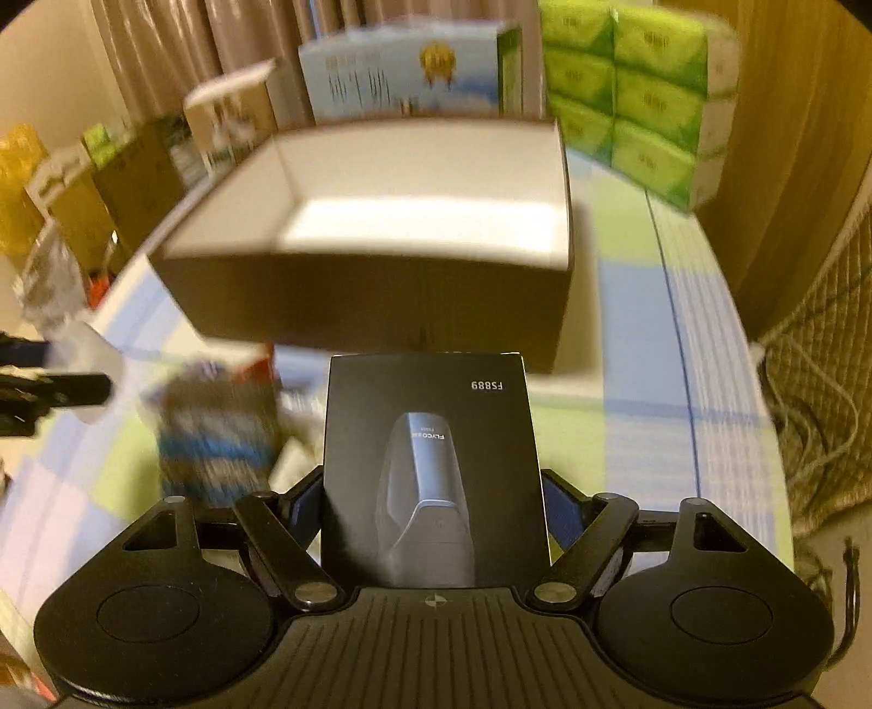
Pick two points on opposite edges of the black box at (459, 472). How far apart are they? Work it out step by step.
Actual size ≈ 6.9 cm
Opposite edges: (324, 470), (539, 474)
Size in the image = √((539 − 324)² + (474 − 470)²) = 215 px
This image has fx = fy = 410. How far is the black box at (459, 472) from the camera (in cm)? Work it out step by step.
Distance from the camera = focal length × actual size ÷ size in the image = 410 × 6.9 ÷ 215 = 13.2 cm
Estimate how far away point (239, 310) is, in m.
0.317
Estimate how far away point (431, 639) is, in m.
0.048
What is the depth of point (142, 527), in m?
0.066
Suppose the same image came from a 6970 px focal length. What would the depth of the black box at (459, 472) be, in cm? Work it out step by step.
Distance from the camera = focal length × actual size ÷ size in the image = 6970 × 6.9 ÷ 215 = 223.7 cm
